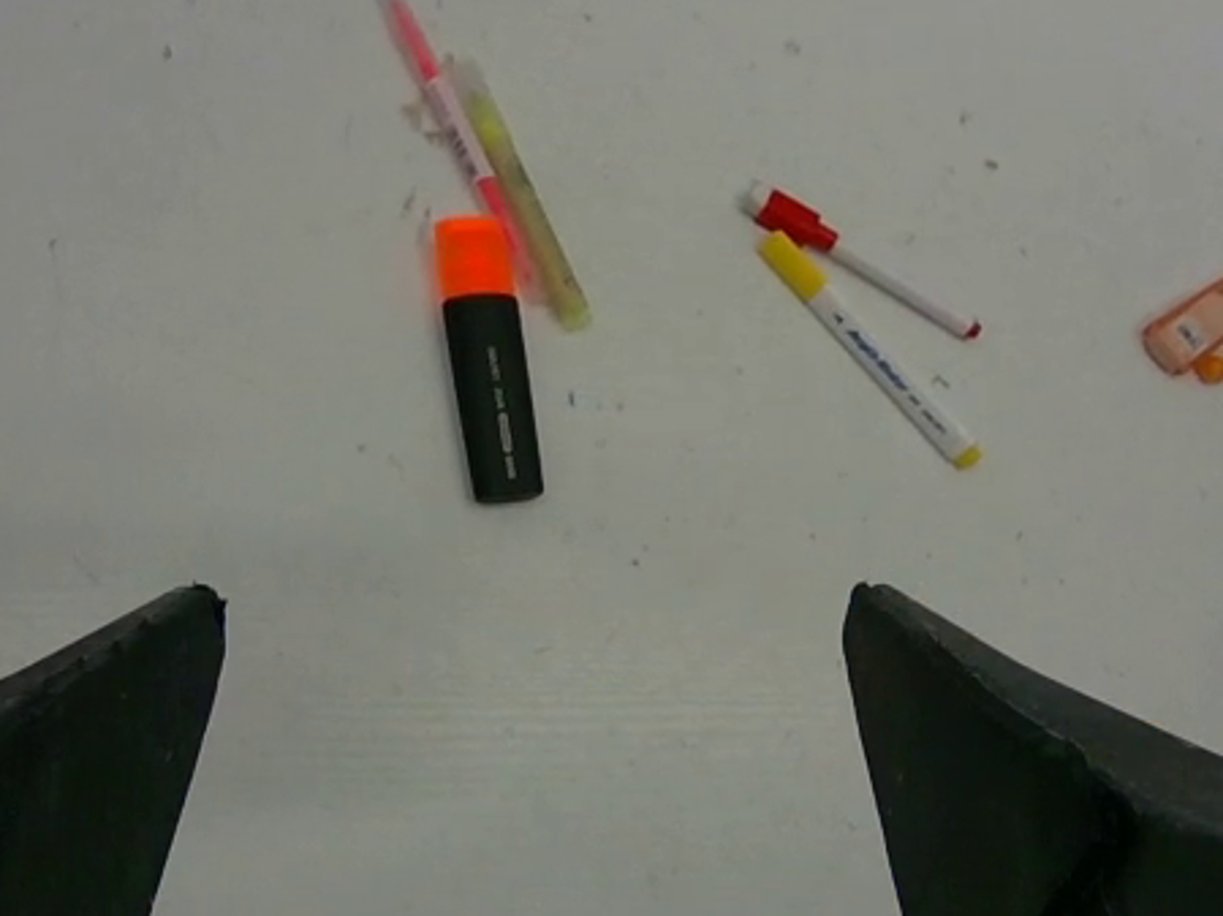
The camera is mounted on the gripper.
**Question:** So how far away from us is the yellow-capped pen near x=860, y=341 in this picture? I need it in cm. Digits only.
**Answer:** 42.5

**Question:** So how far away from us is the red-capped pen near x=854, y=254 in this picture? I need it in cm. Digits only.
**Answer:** 44.0

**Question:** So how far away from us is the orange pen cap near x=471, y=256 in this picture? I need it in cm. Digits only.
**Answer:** 37.9

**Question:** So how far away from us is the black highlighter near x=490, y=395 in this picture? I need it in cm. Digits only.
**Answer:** 36.2

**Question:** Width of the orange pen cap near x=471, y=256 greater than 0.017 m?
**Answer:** yes

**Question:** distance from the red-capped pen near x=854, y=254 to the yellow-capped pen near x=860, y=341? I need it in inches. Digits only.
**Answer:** 1.6

